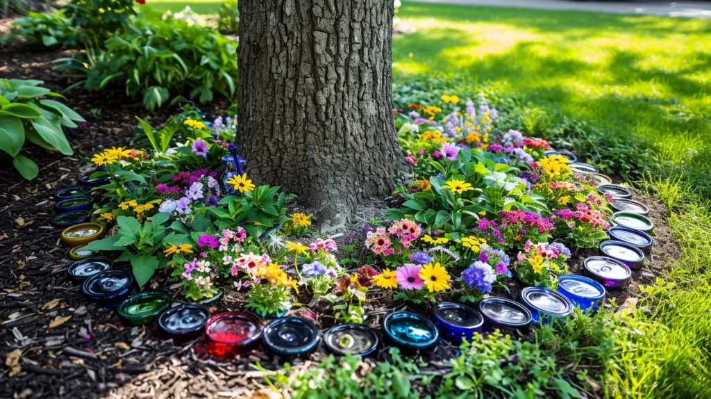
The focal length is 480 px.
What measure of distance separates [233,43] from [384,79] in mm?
2695

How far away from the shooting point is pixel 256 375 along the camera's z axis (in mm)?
1837

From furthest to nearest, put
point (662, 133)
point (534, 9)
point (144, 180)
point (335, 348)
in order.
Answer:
point (534, 9), point (662, 133), point (144, 180), point (335, 348)

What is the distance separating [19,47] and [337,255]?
534cm

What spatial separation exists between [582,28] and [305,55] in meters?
9.00

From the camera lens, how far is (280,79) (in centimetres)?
267

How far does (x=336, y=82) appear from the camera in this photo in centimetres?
269

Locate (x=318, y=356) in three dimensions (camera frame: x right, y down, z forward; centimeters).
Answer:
(-15, 63, 193)

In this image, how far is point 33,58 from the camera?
5402 millimetres

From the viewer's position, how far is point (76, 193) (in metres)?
3.12

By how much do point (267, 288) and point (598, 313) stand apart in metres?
1.47

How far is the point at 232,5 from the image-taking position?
7.42 metres

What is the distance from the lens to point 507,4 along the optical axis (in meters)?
14.6

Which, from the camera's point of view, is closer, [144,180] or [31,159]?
[144,180]

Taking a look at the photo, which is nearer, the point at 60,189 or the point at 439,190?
the point at 439,190

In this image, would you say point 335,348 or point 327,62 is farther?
point 327,62

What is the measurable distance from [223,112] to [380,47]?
2537 millimetres

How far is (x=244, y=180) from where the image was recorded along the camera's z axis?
8.46 feet

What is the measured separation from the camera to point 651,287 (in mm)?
2379

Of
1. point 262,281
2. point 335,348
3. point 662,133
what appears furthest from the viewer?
point 662,133

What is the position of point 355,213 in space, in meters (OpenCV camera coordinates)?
(0.00, 0.08, 2.83)

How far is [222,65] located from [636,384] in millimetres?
4373

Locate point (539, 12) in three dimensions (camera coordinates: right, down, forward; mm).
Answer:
(4763, -4835, 12422)
